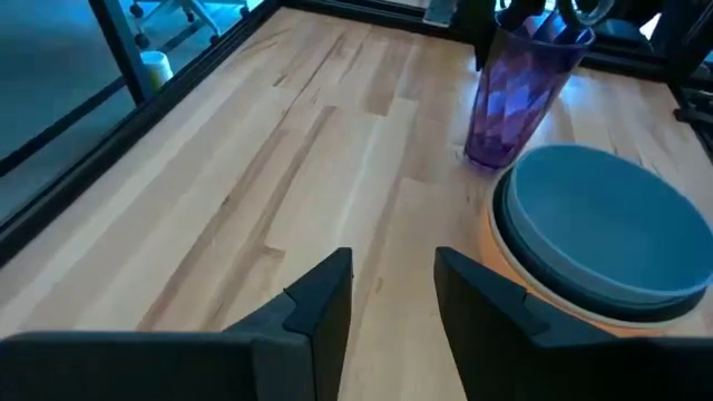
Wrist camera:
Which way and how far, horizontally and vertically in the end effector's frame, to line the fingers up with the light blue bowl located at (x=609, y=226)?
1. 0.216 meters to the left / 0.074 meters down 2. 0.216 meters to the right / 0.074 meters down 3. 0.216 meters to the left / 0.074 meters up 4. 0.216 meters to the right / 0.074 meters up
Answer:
2
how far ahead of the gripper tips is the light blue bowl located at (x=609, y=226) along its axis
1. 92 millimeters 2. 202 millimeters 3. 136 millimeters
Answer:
2
